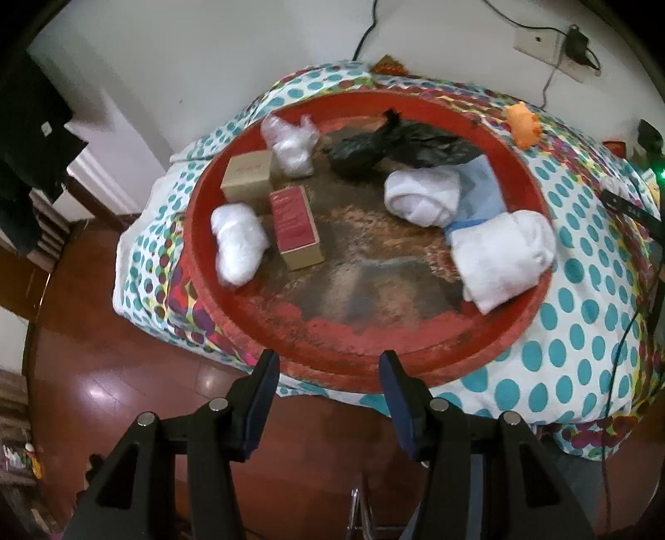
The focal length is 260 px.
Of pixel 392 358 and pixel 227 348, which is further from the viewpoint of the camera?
pixel 227 348

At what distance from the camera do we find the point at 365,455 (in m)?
0.653

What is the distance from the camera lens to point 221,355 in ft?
1.501

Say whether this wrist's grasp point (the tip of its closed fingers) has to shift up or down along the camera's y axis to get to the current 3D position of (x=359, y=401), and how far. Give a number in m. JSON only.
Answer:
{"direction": "down", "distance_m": 0.046}

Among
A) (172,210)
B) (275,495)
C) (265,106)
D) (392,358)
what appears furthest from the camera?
(275,495)

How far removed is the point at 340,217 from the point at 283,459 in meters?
0.783

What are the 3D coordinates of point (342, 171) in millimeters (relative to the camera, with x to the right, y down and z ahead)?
(13, -107, 220)

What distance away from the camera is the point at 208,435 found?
59 millimetres

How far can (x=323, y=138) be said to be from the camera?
267mm

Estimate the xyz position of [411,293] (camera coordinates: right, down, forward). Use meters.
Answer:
(0.062, 0.005, 0.183)

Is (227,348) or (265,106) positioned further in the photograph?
(265,106)

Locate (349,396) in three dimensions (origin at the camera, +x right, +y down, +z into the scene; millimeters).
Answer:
(15, 76, 166)

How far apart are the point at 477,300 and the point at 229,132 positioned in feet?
1.860

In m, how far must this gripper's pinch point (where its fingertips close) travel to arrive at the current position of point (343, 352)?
0.045

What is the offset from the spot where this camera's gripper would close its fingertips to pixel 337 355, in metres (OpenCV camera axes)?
(0.006, 0.013, 0.042)

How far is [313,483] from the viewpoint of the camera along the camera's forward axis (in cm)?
63.4

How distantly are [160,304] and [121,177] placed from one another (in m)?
0.915

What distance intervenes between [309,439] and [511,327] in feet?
2.451

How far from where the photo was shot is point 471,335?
16.4 cm

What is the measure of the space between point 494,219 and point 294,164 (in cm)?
18.4

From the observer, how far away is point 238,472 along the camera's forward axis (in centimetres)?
66.9

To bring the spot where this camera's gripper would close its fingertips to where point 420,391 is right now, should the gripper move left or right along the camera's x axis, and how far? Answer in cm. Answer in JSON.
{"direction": "right", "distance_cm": 3.4}

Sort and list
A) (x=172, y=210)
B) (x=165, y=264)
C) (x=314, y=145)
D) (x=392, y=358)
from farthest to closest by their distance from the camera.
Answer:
1. (x=172, y=210)
2. (x=165, y=264)
3. (x=314, y=145)
4. (x=392, y=358)

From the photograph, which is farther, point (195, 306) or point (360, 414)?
point (360, 414)

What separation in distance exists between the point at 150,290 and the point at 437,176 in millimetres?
447

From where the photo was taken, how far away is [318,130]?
0.904ft

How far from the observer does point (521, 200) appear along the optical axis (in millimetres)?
186
